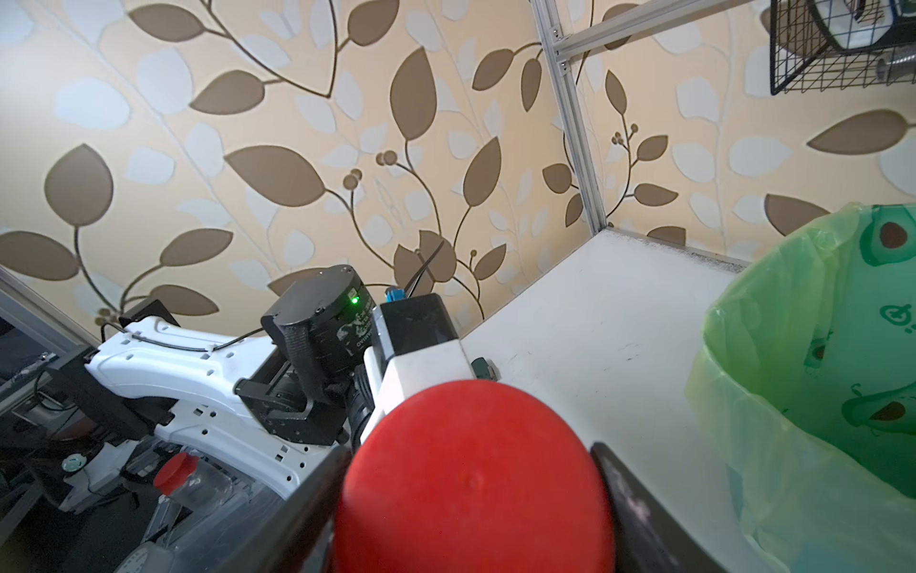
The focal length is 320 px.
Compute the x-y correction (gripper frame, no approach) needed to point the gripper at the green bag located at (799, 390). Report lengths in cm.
Right 32.0 cm, down 13.9 cm.

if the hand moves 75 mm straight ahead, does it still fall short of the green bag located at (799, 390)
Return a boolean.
True

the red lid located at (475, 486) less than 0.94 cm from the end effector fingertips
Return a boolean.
False

